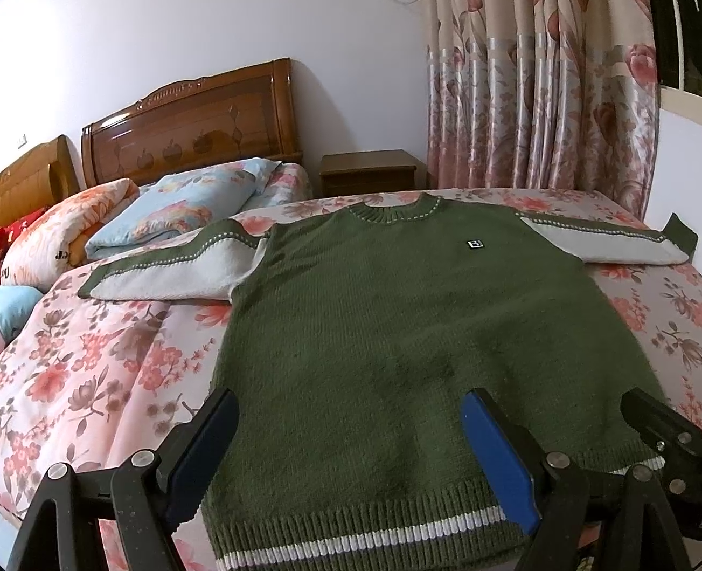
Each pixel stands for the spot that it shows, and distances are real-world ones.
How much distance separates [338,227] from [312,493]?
0.37 meters

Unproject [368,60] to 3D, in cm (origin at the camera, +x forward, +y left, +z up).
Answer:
(148.7, -9.3, 121.4)

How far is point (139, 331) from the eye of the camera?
337mm

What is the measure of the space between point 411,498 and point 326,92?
185.8 cm

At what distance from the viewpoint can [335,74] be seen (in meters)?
1.53

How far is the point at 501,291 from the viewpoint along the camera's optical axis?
32.5 cm

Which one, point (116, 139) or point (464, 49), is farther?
point (116, 139)

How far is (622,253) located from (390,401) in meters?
0.42

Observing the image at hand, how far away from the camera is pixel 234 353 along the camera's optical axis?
0.931 ft

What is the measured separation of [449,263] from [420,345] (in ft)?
0.51

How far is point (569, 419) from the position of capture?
7.57 inches

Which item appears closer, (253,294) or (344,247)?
(253,294)

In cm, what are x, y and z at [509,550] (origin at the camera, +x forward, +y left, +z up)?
(13.4, -9.6, -15.7)

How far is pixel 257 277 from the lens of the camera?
1.223 feet

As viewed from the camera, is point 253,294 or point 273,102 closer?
point 253,294

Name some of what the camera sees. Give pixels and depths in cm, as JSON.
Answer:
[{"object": "wooden nightstand", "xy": [372, 172], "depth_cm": 153.5}, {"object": "small green knitted sweater", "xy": [410, 341], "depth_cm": 26.7}, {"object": "floral bed cover", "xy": [87, 363], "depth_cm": 30.4}, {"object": "wooden headboard", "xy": [189, 126], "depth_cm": 156.2}, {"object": "floral curtain", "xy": [535, 82], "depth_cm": 57.7}]

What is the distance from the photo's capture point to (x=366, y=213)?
0.51 meters

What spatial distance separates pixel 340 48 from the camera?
1.45 metres
